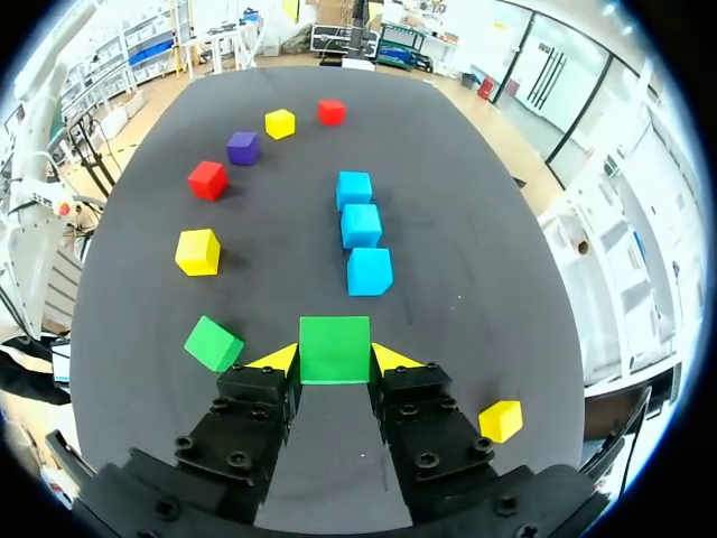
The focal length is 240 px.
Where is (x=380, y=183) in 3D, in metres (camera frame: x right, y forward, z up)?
(0.045, 0.268, 0.092)

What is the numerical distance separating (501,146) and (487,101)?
6.349 feet

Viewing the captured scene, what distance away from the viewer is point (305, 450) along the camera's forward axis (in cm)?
13.5

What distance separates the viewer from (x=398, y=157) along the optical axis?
0.983 feet

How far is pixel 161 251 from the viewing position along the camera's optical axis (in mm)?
190

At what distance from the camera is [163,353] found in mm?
149

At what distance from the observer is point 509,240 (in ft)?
0.86

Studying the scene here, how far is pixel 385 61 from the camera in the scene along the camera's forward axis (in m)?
2.67

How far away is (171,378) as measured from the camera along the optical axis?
0.14 meters

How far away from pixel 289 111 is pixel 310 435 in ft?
1.39

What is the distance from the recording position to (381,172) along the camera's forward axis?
10.97 inches

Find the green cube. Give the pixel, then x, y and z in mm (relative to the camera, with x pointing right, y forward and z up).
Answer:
(334,349), at (-3, 94, -37)

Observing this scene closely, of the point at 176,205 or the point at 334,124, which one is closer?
the point at 176,205

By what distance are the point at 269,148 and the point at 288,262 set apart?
171 mm

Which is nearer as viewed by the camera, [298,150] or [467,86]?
[298,150]

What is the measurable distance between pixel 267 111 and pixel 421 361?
0.41m

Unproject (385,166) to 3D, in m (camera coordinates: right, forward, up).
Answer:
(0.056, 0.285, 0.122)

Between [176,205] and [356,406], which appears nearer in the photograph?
[356,406]
